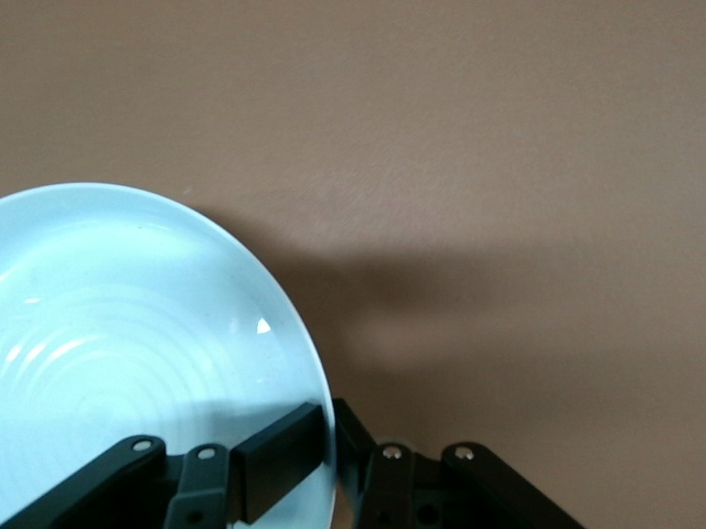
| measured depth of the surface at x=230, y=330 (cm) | 16.4 |
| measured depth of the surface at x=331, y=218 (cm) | 19.7 |
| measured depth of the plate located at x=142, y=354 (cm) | 16.6 |
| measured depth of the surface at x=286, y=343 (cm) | 16.2 |
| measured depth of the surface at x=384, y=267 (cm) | 19.8 |
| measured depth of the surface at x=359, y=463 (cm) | 11.4 |
